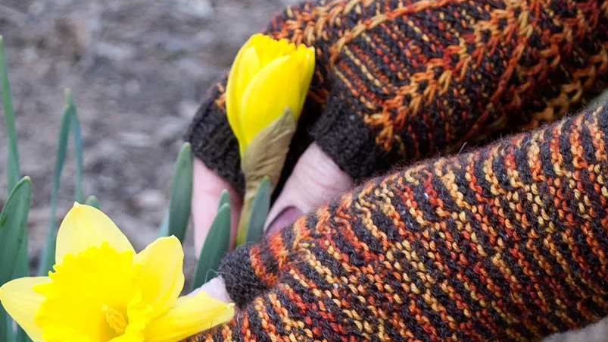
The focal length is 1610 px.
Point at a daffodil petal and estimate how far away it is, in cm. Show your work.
Pixel: (238, 86)
Endpoints: (241, 149), (247, 42)
Span in the image = sqrt((247 - 241)^2 + (149 - 42)^2) = 107 px
Real span ≈ 4.3 cm
Depth = focal length * real span / span in the image = 1610 * 4.3 / 107 = 64.7 cm
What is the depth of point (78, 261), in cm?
56.9
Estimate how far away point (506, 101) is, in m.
0.690
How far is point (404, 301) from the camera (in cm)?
58.0
